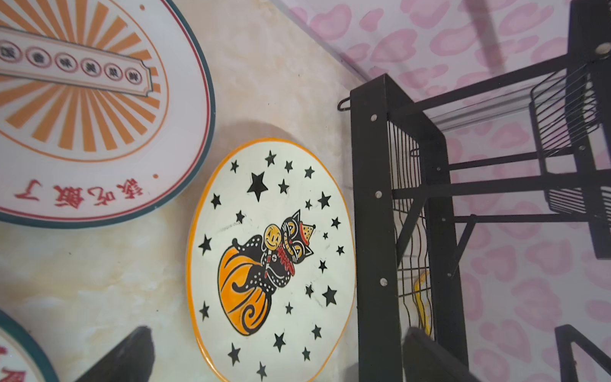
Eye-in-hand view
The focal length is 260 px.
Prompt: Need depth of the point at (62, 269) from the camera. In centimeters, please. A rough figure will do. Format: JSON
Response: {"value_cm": 13}

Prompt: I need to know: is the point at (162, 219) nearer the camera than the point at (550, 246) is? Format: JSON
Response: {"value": true}

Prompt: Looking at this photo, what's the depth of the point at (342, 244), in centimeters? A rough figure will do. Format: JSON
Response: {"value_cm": 33}

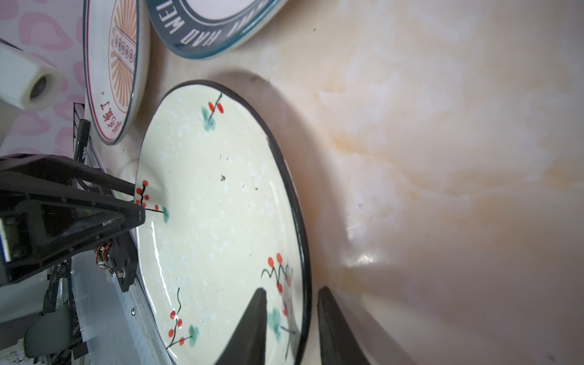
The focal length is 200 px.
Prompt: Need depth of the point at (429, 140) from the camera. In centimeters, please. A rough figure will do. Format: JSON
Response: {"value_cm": 7}

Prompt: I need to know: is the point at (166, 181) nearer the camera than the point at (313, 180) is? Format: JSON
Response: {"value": false}

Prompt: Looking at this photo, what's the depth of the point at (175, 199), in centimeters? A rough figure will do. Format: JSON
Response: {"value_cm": 17}

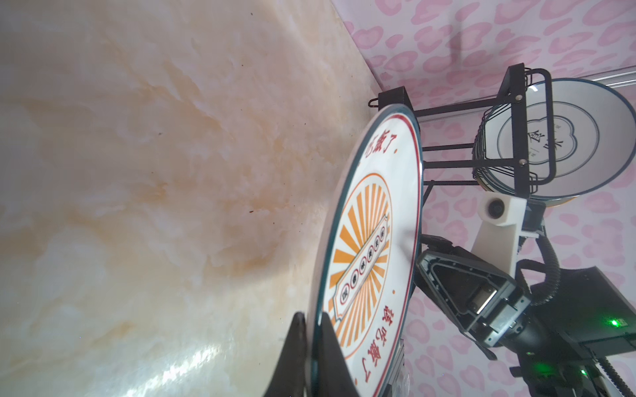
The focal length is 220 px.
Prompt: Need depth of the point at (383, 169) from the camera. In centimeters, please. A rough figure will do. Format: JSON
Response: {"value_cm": 15}

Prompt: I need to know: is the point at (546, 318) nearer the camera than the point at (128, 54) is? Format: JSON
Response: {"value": false}

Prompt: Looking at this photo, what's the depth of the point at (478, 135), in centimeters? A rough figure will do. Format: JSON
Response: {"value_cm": 43}

